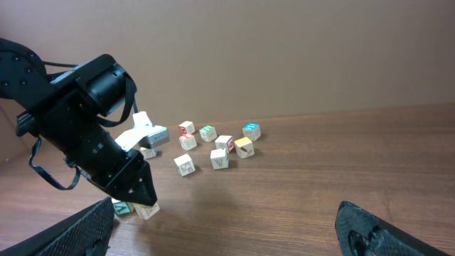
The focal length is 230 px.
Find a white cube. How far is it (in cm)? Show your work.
Position in the image: (183, 162)
Endpoints: (181, 155), (187, 174)
Apparent span = √((187 − 181)² + (174 − 155)²) = 20 px
Actual span ≈ 3.9 cm
Depth = focal length × actual span / apparent span = 230 × 3.9 / 20 = 44.9 cm
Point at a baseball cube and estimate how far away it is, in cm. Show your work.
Position in the image: (218, 155)
Endpoints: (217, 150), (221, 168)
Apparent span = √((221 − 217)² + (168 − 150)²) = 18 px
Actual span ≈ 3.6 cm
Depth = focal length × actual span / apparent span = 230 × 3.6 / 18 = 46.0 cm
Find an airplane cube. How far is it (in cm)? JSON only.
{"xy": [207, 131], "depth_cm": 57.4}
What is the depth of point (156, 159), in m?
0.552
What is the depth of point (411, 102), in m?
0.512
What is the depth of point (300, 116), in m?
0.589
